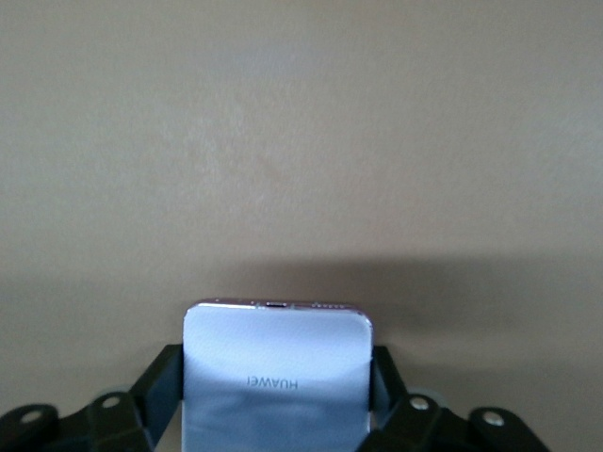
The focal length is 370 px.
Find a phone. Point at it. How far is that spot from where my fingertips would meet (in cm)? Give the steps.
Where the fingertips would meet: pixel (279, 360), depth ≈ 16.4 cm
Phone: pixel (277, 371), depth ≈ 13.6 cm
Ahead = object depth - fingertip depth = 13.6 - 16.4 = -2.8 cm
Right of the fingertips ≈ 0.1 cm
Down from the fingertips ≈ -0.6 cm
Total distance = sqrt(ahead^2 + right^2 + down^2) = sqrt((-2.8)^2 + 0.1^2 + (-0.6)^2) = 2.9 cm
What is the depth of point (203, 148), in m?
0.157
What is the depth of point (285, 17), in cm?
15.5
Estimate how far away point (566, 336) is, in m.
0.150
